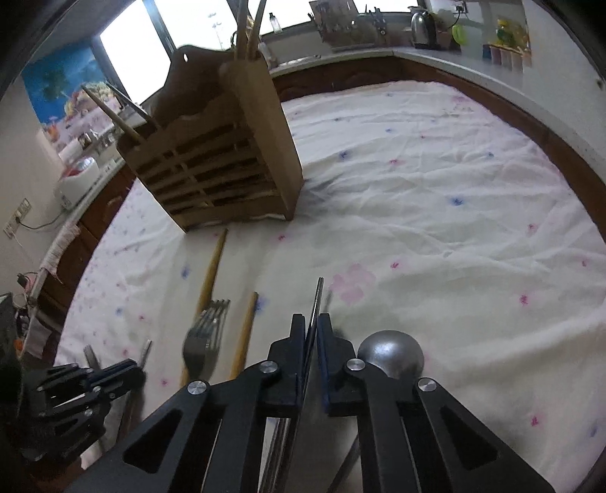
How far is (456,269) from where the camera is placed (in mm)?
127

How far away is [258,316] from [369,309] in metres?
0.073

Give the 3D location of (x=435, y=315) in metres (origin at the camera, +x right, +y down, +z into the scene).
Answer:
(0.073, 0.032, 0.117)

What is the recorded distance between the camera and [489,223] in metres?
0.136

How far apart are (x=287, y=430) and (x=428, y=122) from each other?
359mm

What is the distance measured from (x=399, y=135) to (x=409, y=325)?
229mm

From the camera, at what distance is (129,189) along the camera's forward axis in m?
0.941

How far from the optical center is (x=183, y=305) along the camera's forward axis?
17.6cm

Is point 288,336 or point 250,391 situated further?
point 288,336

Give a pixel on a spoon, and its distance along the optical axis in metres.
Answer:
(390, 353), 0.111 metres

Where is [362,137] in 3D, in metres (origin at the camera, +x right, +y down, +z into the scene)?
(0.068, -0.151, 0.255)

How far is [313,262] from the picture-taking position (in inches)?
6.49

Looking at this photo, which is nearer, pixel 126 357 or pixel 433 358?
pixel 433 358

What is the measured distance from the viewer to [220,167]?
167 millimetres

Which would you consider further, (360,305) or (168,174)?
(168,174)

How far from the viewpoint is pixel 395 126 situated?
0.255 metres

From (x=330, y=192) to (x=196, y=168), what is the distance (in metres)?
0.121

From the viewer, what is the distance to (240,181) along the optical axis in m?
0.178

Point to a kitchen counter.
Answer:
[436, 53]
